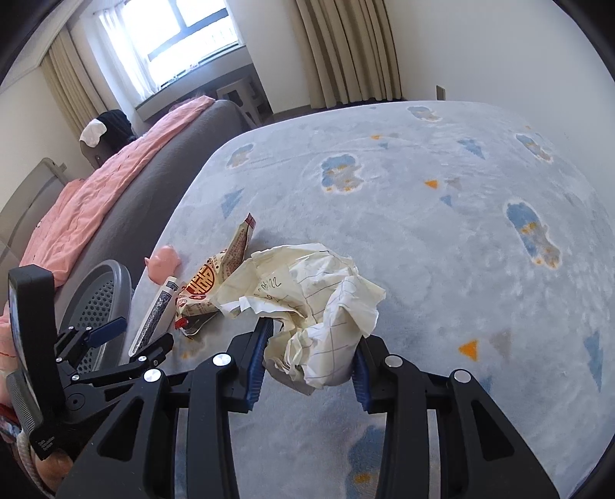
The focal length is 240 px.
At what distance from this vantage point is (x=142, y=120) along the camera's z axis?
5.837 feet

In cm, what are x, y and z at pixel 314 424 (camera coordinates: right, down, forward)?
(0.4, 10.6, 12.2)

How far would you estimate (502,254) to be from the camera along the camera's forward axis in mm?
149

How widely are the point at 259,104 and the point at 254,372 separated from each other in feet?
7.431

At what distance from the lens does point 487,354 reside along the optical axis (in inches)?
4.47

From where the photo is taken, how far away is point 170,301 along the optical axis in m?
0.202

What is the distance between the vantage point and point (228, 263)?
196mm

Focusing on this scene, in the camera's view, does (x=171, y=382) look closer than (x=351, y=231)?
Yes

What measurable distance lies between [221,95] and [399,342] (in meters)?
2.246

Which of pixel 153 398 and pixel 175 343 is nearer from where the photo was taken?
pixel 153 398

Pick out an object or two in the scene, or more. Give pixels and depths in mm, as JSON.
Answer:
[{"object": "pale blue patterned rug", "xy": [442, 238], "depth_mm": 178}]

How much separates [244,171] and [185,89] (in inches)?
86.73

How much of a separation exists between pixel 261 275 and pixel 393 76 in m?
1.848

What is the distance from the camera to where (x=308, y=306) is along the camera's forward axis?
9.8 cm

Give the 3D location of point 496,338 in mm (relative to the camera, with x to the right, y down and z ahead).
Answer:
(130, 56, 117)

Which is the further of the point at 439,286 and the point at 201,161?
the point at 201,161

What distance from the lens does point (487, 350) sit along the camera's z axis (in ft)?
0.378

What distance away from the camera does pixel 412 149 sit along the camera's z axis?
10.50 inches
